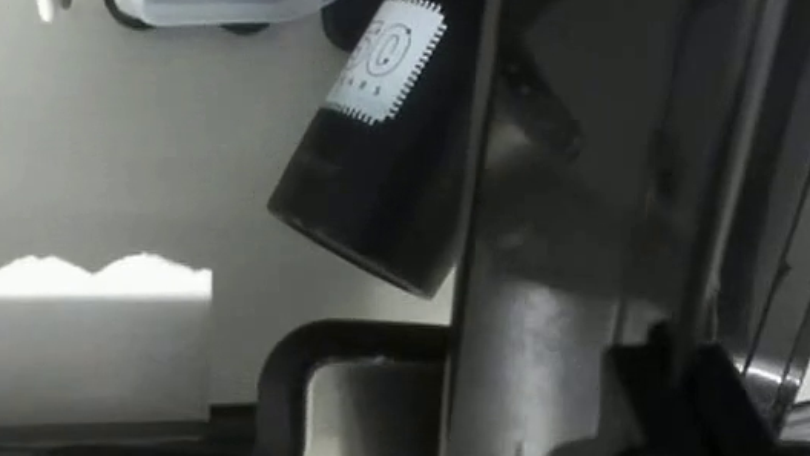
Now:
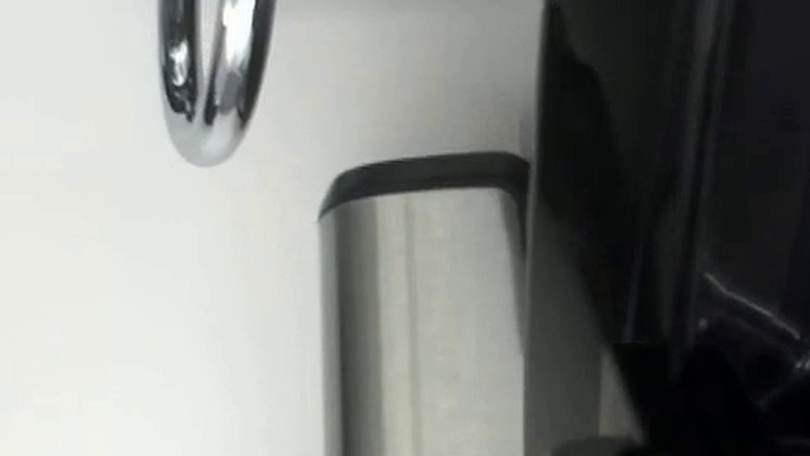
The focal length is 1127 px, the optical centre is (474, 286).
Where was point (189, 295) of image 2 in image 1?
out of view
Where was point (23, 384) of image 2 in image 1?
out of view
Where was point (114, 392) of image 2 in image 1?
out of view
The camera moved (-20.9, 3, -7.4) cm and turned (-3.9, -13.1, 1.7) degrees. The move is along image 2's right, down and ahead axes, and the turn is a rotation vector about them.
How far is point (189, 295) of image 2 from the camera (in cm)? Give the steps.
Match in image 1: out of view, so can't triangulate
Estimated depth ≈ 54.1 cm
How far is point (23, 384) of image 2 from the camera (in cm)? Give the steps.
Match in image 1: out of view, so can't triangulate
Estimated depth ≈ 54.1 cm
